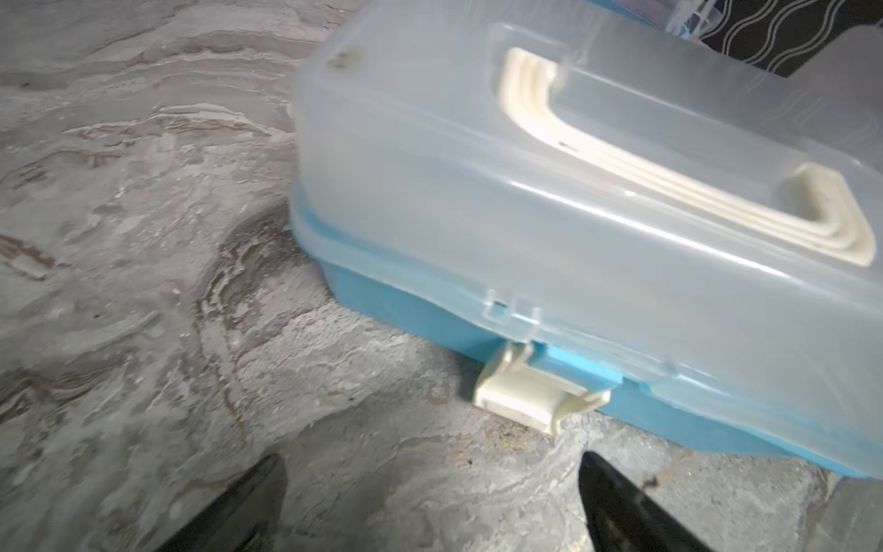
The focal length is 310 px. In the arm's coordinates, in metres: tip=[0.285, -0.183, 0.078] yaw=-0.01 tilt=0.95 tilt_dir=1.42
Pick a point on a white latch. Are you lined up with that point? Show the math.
White latch: pixel (519, 392)
Going straight down, the gripper lands at: (409, 433)
Error right in the image ≈ 0.052 m
Error up in the image ≈ 0.018 m
Image right, in the arm's axes = (cos(yaw), sin(yaw)) = (cos(-0.01), sin(-0.01)) = (1.000, -0.010)
Image up, in the arm's axes = (-sin(yaw), cos(yaw)) = (0.010, 1.000)
Move = error right × image right + error up × image up = 0.052 × (1.000, -0.010) + 0.018 × (0.010, 1.000) = (0.052, 0.017) m
Target = tip + move = (0.285, -0.183) + (0.052, 0.017) = (0.337, -0.166) m
Distance to move = √(0.052² + 0.017²) = 0.055 m
Lined up (within 0.02 m)? 0.055 ≥ 0.02, so no
